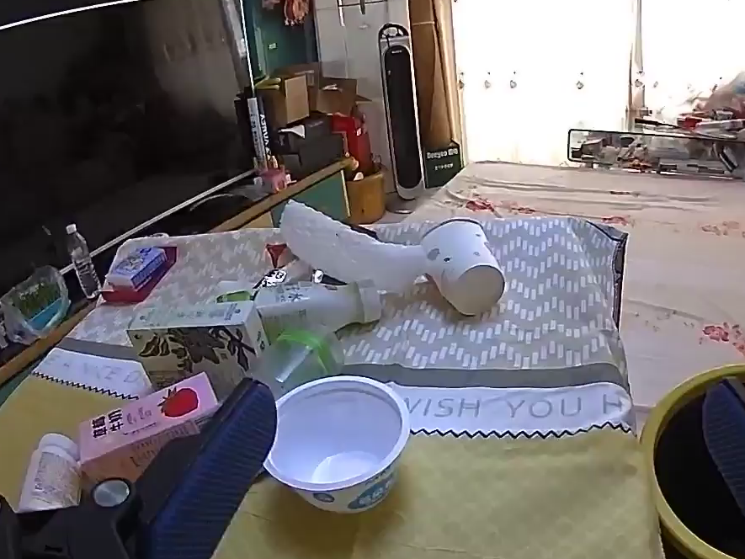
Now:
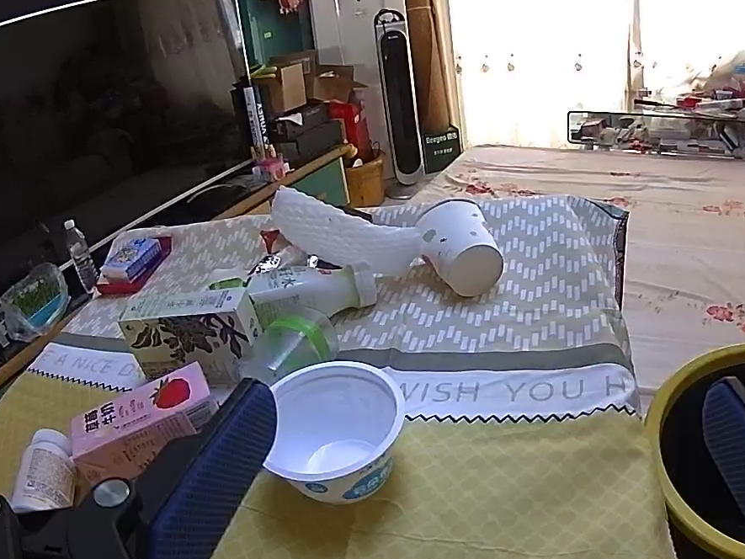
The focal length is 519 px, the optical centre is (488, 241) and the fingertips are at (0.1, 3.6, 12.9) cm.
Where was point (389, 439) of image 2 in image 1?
[394, 452]
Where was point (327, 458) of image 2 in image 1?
[333, 468]
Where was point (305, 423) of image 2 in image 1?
[311, 434]
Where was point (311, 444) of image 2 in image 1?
[318, 455]
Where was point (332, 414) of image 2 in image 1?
[339, 426]
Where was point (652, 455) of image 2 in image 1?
[647, 472]
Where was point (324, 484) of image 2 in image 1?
[331, 494]
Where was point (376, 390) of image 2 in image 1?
[382, 404]
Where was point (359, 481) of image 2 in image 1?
[364, 491]
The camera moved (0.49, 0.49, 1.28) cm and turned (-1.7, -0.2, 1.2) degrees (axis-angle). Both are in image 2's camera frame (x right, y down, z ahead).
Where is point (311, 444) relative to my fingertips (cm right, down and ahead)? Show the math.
Match in image 1: (318, 455)
Lens distortion: large, but it mostly cancels out here
Corrected for the turn = (318, 455) rotated by (1.7, 0.2, -1.2) degrees = (326, 440)
Shift in x = 326 - 311 = 15 px
Pixels from centre = 326 - 488 = -162 px
Depth = (focal length * move right - pixels from centre * move ahead) / shift = (519 * 0.49 - (-162) * 1.28) / 15 = (254.31 - (-207.36)) / 15 = 461.67 / 15 = 30.8 cm
Right of the camera ≈ -11.6 cm
Down from the camera ≈ 13.3 cm
From the fingertips = (right, down, depth) - fingertips = (-11.6, 13.3, 30.8) - (0.1, 3.6, 12.9) = (-11.7, 9.7, 17.9) cm
Is that point where the fingertips would close? no
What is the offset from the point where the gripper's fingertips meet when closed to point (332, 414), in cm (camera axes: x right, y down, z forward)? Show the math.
Match in image 1: (339, 426)
Lens distortion: large, but it mostly cancels out here
Corrected for the turn = (339, 426) rotated by (1.7, 0.2, -1.2) degrees = (346, 412)
Shift in x = 346 - 332 = 14 px
Pixels from centre = 346 - 488 = -142 px
Depth = (focal length * move right - pixels from centre * move ahead) / shift = (519 * 0.49 - (-142) * 1.28) / 14 = (254.31 - (-181.76)) / 14 = 436.07 / 14 = 31.1 cm
Right of the camera ≈ -10.1 cm
Down from the camera ≈ 11.2 cm
From the fingertips = (right, down, depth) - fingertips = (-10.1, 11.2, 31.1) - (0.1, 3.6, 12.9) = (-10.2, 7.6, 18.2) cm
Is that point where the fingertips would close? no
